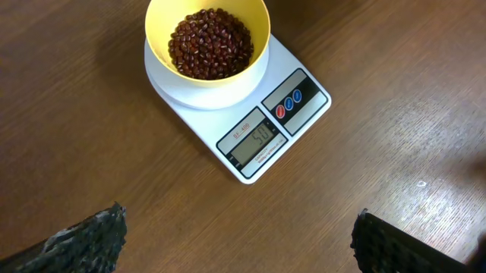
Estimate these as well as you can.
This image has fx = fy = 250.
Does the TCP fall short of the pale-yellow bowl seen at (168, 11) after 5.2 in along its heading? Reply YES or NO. YES.
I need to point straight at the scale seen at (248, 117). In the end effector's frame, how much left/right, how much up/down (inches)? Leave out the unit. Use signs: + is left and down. -0.3, +1.3
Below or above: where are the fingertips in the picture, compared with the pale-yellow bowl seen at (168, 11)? Below.
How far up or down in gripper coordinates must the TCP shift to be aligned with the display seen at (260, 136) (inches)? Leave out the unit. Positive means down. +2.1
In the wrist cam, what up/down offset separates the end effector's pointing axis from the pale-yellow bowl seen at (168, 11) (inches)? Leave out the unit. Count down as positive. -3.0
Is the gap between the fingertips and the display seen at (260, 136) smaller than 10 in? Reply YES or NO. YES.
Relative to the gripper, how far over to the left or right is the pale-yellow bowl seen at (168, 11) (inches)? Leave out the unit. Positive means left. +3.1
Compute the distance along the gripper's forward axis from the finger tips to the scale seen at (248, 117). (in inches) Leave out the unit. 7.8
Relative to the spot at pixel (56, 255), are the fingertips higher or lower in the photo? Higher.
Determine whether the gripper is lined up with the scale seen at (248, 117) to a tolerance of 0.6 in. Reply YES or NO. NO.
